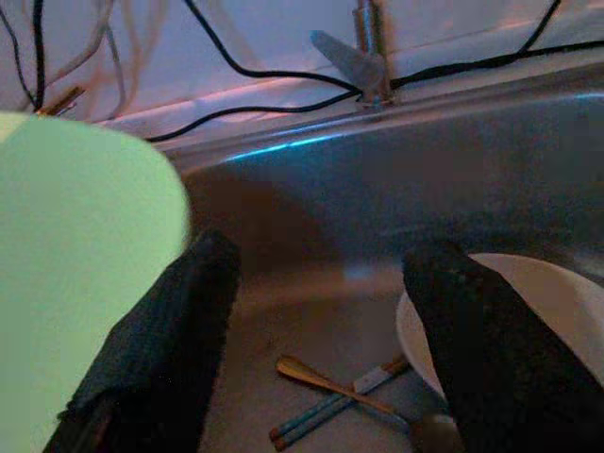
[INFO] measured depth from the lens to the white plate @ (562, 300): 0.314 m
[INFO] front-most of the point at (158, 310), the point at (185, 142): the point at (158, 310)
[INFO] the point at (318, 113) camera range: 0.405 m
